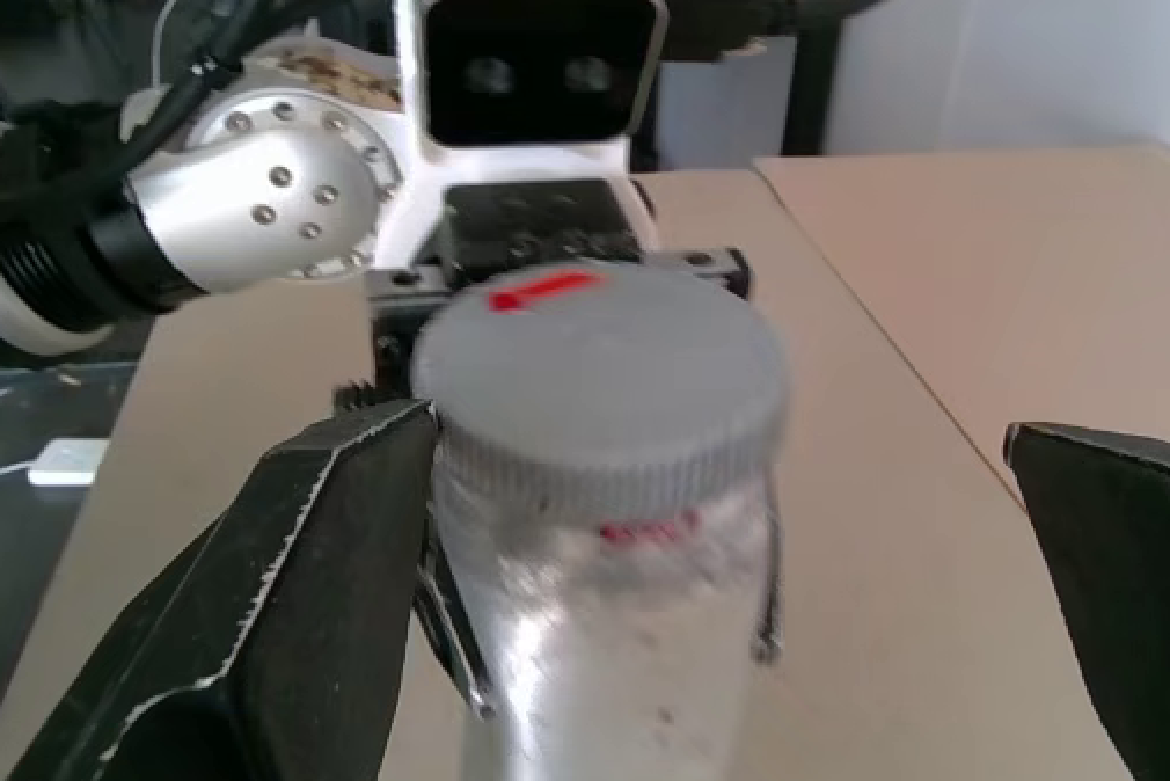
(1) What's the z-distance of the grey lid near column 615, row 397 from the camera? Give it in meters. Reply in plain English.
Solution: The z-distance from the camera to the grey lid near column 615, row 397 is 0.109 meters.
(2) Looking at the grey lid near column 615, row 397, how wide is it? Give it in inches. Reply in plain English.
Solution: From the image, the width of the grey lid near column 615, row 397 is estimated at 1.8 inches.
